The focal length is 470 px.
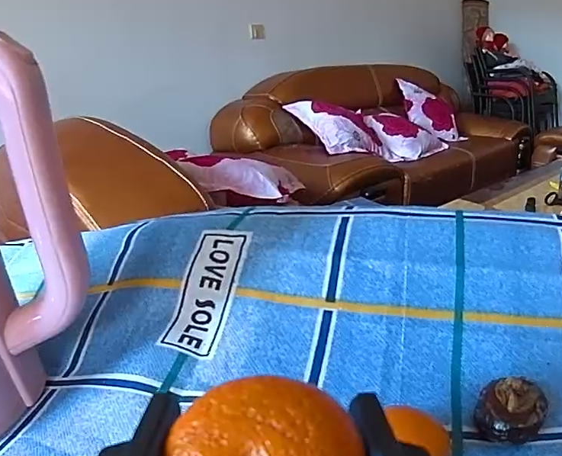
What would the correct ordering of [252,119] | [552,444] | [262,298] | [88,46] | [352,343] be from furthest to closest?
[252,119] > [88,46] > [262,298] > [352,343] > [552,444]

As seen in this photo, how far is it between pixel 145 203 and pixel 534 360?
84.3 centimetres

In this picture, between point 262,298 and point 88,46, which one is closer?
point 262,298

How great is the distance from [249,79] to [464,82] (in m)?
2.301

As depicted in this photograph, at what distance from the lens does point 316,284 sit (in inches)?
11.42

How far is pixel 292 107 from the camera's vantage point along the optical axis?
2350 mm

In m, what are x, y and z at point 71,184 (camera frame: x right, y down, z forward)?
(-0.454, -0.105, 0.946)

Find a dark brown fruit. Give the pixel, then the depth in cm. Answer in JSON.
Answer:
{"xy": [512, 411], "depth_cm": 19.0}

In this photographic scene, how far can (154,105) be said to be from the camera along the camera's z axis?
7.446 ft

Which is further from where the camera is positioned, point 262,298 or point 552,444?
point 262,298

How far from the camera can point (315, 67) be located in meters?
2.889

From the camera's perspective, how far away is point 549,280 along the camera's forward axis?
26.3 centimetres

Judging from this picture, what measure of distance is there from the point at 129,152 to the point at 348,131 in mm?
1339

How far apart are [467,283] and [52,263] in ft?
0.780

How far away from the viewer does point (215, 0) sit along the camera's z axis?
235.0 centimetres

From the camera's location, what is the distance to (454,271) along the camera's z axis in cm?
27.8

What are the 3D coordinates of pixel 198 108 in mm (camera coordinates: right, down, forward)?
(-435, -649, 2436)

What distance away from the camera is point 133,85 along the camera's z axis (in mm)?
2169
